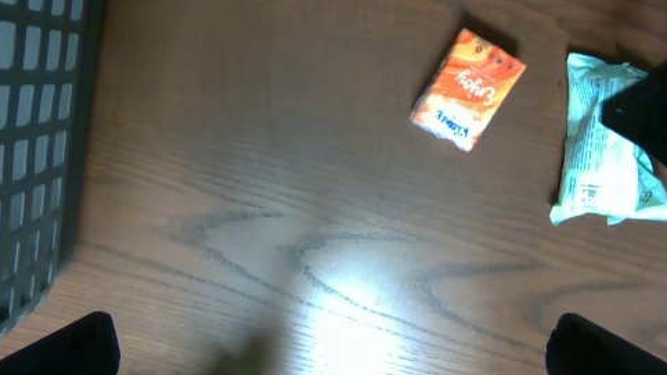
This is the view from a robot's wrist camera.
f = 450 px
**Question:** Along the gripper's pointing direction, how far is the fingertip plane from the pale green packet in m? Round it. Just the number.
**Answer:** 0.22

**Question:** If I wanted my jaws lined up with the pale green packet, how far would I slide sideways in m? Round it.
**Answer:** right by 0.20

